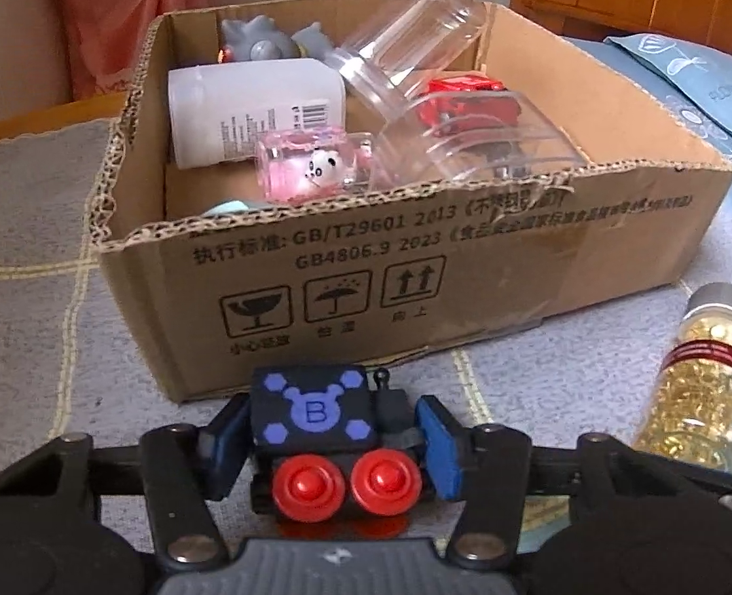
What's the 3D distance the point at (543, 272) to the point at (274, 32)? 20.2 centimetres
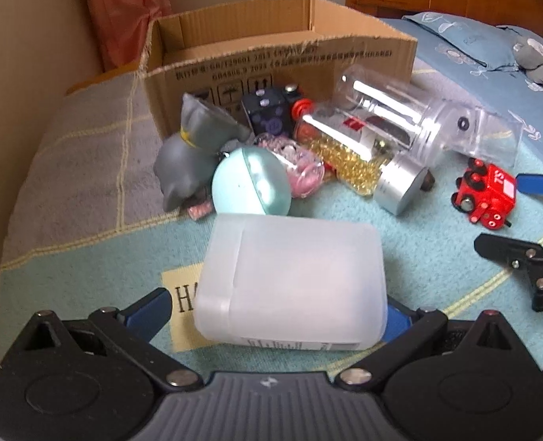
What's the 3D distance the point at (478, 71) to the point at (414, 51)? 68.6 centimetres
